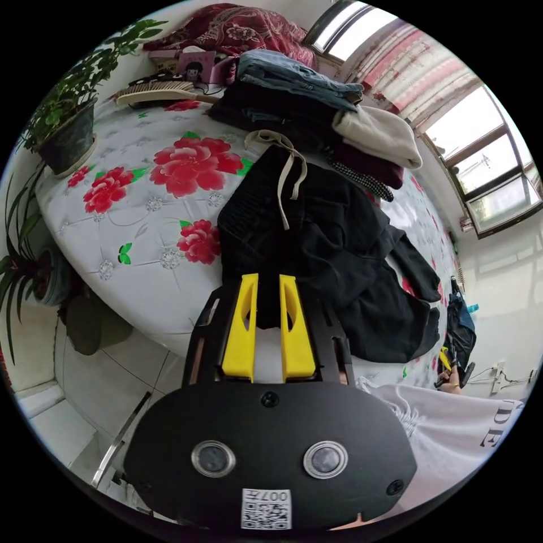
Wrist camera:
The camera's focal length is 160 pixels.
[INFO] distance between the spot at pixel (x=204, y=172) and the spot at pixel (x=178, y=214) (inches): 4.5
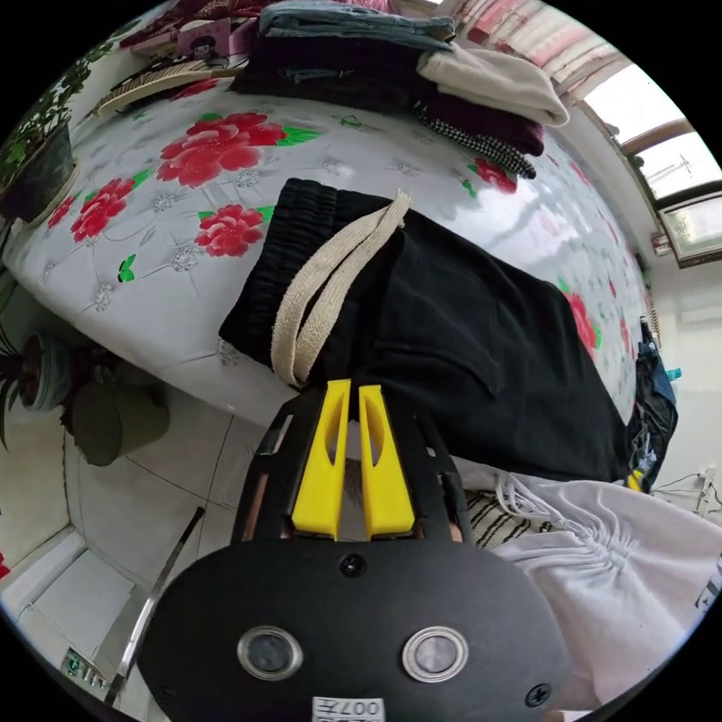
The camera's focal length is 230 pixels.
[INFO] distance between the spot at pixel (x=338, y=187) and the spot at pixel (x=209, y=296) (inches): 8.4
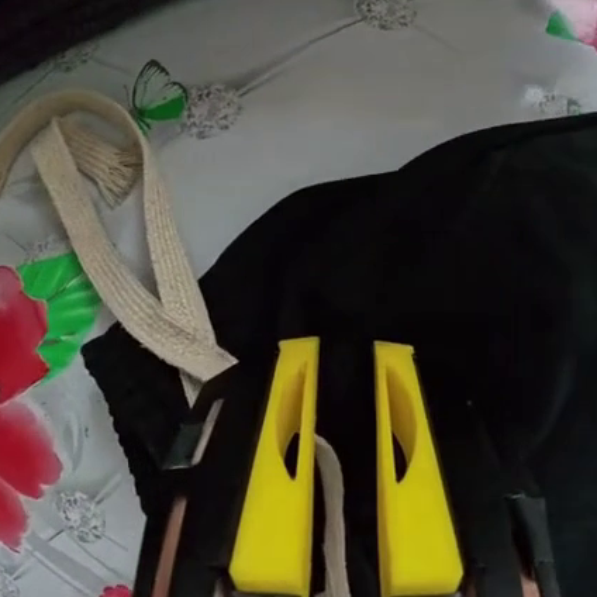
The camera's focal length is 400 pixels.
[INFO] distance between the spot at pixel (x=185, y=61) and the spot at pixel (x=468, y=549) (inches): 9.9
